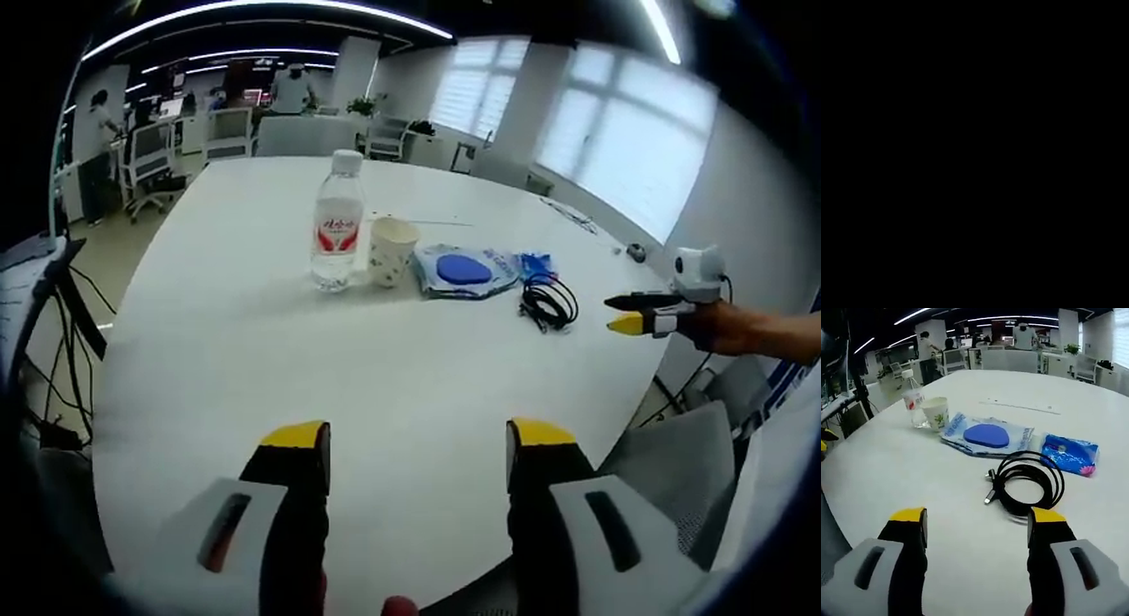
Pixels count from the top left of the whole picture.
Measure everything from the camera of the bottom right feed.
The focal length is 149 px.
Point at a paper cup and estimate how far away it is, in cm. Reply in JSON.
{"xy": [934, 412], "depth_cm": 35.4}
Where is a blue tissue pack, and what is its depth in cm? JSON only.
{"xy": [1070, 454], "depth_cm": 26.2}
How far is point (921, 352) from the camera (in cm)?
301.7
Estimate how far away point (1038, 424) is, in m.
0.378
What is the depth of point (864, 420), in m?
1.615
